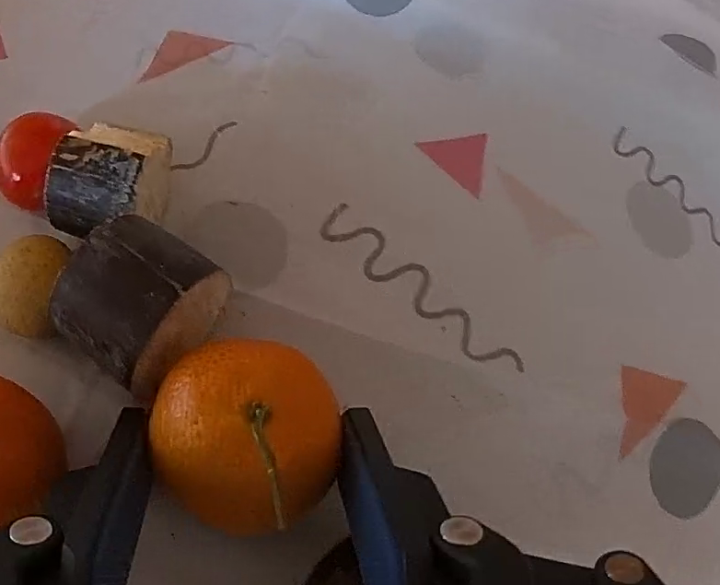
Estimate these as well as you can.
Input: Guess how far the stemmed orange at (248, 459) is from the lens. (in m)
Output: 0.098
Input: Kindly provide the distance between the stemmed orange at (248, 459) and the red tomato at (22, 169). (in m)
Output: 0.099
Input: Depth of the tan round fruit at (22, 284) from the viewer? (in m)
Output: 0.116
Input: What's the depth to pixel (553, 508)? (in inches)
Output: 5.3
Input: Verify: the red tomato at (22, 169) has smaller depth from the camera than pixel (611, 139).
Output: yes
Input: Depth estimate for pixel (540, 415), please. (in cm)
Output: 14.4
